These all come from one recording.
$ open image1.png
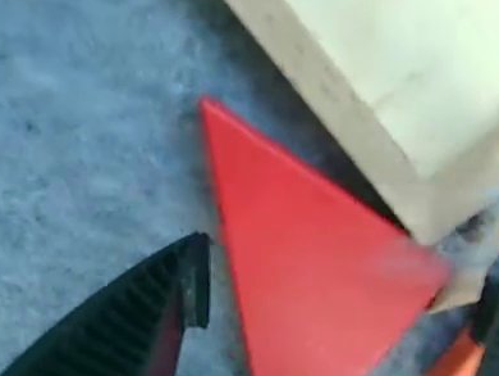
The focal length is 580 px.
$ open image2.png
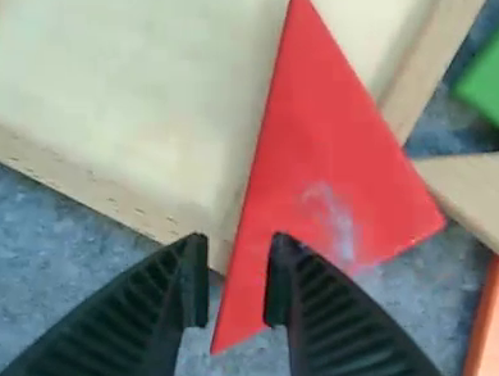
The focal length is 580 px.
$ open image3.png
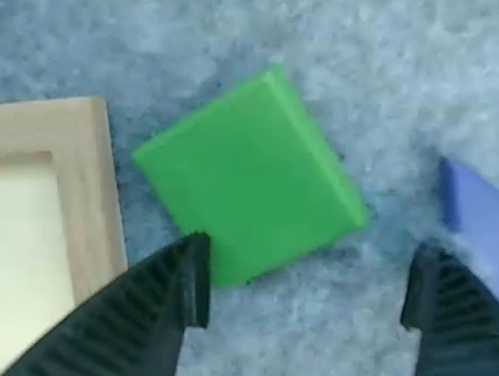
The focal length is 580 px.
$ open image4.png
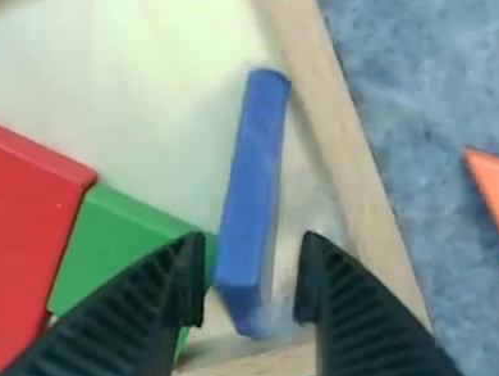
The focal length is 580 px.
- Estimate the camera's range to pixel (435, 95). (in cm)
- 12.1 centimeters.
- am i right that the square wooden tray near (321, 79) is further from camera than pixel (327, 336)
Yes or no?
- yes
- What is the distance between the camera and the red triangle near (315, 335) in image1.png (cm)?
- Depth: 14.7 centimeters.
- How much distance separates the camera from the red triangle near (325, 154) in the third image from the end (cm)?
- It's about 14.2 centimeters away.
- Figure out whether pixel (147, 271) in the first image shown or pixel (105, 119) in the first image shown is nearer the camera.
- It looks like pixel (147, 271) in the first image shown is nearer.
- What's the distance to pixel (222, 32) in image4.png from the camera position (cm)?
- 12.3 centimeters from the camera.
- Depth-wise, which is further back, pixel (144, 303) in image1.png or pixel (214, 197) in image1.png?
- Pixel (214, 197) in image1.png is deeper.
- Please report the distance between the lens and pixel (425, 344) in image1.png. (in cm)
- Looks like 15.7 centimeters.
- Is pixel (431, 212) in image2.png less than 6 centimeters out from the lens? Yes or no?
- no
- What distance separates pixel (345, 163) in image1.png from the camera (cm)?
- Approximately 14.2 centimeters.
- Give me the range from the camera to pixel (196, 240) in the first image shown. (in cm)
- Roughly 12.1 centimeters from the viewpoint.
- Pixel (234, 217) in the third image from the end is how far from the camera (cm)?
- Approximately 15.9 centimeters.
